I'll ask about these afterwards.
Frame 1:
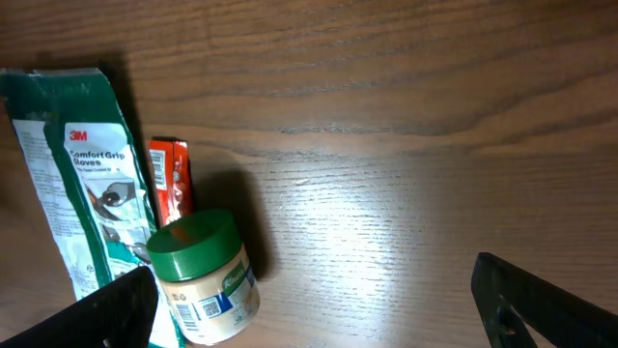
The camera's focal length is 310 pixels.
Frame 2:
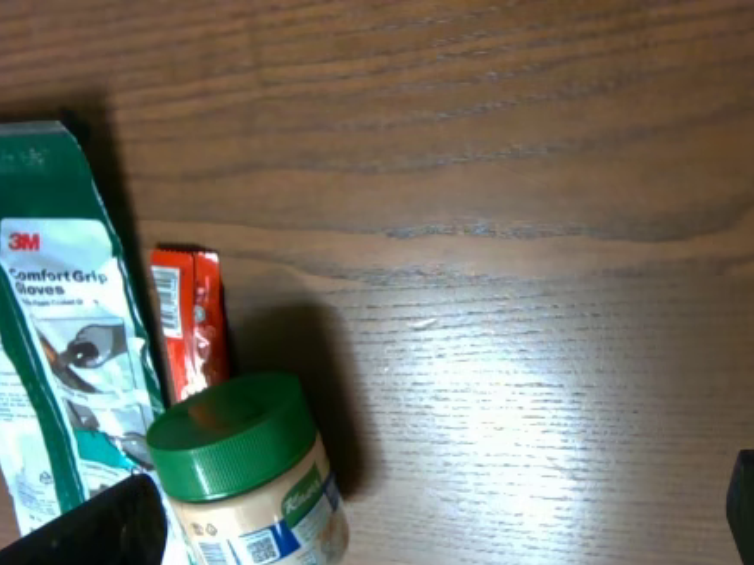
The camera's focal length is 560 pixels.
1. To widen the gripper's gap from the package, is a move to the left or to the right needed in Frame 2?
right
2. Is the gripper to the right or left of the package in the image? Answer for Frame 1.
right
